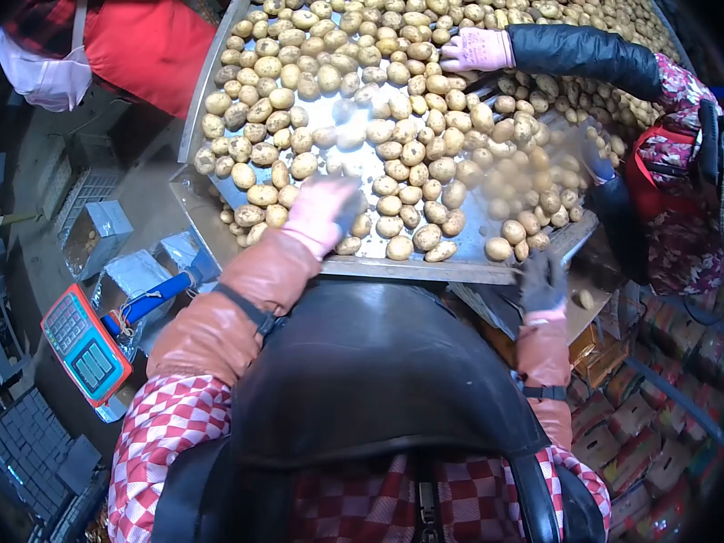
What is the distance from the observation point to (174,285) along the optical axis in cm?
80.6

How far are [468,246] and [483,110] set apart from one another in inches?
11.12

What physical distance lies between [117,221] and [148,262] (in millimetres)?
648

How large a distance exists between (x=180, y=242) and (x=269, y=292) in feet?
3.296

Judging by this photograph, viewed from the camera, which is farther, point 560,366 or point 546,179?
point 546,179

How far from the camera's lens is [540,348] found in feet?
1.215

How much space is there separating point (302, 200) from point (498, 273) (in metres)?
0.405

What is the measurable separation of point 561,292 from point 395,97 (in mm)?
466

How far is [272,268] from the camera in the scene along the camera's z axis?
1.173ft

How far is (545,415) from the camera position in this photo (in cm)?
31.4

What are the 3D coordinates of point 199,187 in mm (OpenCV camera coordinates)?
(-487, -255, 707)

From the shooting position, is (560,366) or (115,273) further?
(115,273)

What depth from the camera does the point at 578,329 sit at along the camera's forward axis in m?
0.616

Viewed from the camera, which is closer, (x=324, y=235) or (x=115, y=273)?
(x=324, y=235)

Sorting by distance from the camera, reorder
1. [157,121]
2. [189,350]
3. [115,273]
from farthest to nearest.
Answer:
[157,121] → [115,273] → [189,350]

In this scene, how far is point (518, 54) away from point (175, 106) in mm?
838

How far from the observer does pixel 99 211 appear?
1024 millimetres

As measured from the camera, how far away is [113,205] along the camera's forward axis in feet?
3.830

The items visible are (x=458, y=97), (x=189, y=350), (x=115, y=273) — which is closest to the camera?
(x=189, y=350)

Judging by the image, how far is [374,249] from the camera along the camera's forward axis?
1.812ft

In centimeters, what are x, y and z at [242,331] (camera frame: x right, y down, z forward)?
(-14.9, 7.5, 31.9)

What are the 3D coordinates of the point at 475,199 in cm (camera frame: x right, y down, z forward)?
(24.2, -15.4, 54.5)

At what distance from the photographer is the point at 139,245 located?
55.07 inches
